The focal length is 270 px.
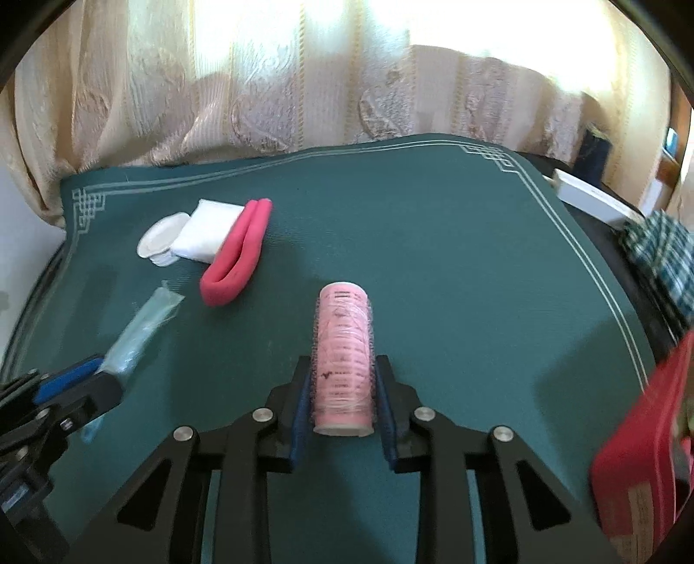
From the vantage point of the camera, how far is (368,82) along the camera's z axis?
0.25 metres

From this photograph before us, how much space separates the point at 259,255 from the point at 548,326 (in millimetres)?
214

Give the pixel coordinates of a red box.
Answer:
[642, 451]

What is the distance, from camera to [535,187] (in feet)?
0.79

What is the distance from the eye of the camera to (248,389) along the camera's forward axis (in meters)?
0.14

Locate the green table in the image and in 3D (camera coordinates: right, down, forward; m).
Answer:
(456, 260), at (0.084, -0.026, 0.181)

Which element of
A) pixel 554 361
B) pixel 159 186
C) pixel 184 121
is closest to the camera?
pixel 554 361

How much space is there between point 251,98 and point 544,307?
1.205 ft

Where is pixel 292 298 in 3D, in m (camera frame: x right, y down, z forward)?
(-0.033, 0.001, 0.176)

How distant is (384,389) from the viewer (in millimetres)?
92

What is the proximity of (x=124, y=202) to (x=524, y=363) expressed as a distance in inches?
21.43

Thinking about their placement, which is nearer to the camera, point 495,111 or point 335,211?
point 335,211

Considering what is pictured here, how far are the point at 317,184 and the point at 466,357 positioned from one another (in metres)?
0.23

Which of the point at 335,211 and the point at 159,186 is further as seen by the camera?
the point at 159,186

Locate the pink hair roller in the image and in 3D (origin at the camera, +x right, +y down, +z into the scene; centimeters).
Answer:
(344,356), at (0.1, 2.3, 10.1)

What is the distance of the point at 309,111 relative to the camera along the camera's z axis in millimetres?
290

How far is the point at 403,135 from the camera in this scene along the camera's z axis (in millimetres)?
334

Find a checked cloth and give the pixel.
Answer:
(664, 252)

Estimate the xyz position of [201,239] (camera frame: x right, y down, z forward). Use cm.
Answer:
(-11.8, -4.8, 20.0)

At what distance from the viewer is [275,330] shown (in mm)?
161

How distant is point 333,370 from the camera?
9.8cm
